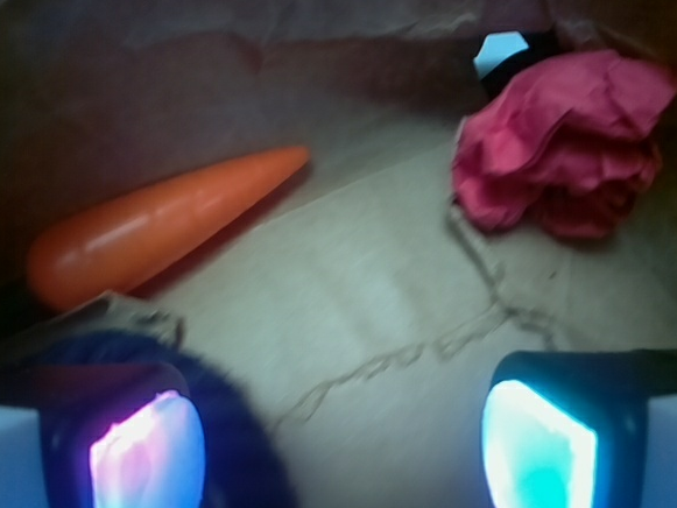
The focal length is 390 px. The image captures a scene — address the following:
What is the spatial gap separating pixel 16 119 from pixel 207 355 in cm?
8.5

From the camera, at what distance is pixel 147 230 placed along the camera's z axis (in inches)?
4.55

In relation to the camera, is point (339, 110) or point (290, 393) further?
point (339, 110)

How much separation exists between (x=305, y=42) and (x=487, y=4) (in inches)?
2.10

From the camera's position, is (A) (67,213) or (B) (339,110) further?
(B) (339,110)

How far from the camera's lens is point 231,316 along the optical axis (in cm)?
12.3

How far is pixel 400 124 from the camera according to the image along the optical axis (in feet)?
0.50

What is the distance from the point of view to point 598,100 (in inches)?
3.28

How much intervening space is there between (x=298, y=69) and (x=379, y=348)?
9.6cm

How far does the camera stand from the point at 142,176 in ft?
0.42

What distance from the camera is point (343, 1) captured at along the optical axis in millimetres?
107

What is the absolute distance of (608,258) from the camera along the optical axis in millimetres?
126

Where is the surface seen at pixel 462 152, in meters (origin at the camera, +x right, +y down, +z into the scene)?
(0.035, -0.029, 0.109)

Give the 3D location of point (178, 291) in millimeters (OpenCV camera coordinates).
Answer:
(-54, 13, 127)

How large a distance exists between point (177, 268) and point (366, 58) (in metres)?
0.10

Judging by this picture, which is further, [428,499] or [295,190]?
[295,190]

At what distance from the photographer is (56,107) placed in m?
0.10

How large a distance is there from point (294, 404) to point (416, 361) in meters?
0.04

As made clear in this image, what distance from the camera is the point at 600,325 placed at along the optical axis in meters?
0.12

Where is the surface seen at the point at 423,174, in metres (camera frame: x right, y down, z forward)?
(0.032, -0.030, 0.143)

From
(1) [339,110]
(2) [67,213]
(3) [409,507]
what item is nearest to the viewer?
(3) [409,507]

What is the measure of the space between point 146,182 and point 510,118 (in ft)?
0.38

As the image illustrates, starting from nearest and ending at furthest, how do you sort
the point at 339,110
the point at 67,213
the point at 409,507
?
the point at 409,507
the point at 67,213
the point at 339,110
